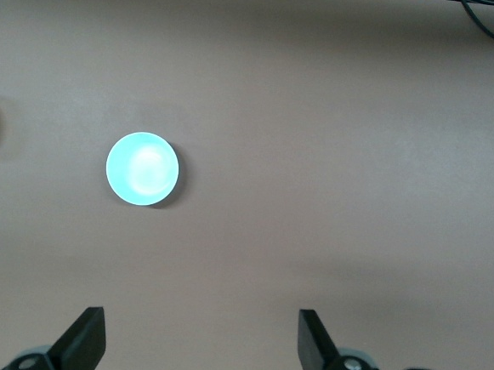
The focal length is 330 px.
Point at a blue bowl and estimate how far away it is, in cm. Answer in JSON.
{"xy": [142, 167], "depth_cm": 57.5}
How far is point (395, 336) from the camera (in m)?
0.575
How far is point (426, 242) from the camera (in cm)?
57.1
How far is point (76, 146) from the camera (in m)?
0.579
